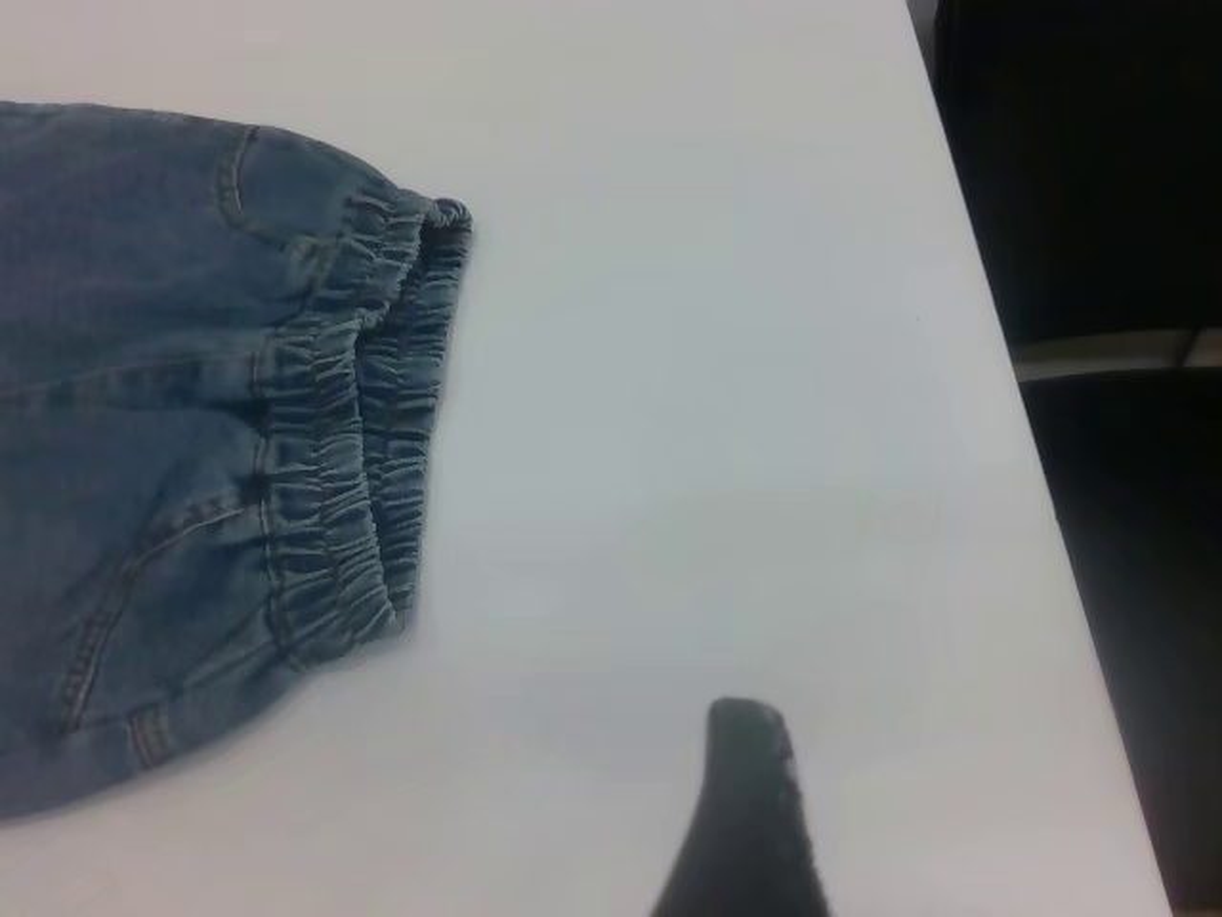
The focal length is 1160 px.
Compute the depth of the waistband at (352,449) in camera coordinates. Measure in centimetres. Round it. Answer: 46 cm
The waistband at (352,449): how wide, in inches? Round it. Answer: 3 in
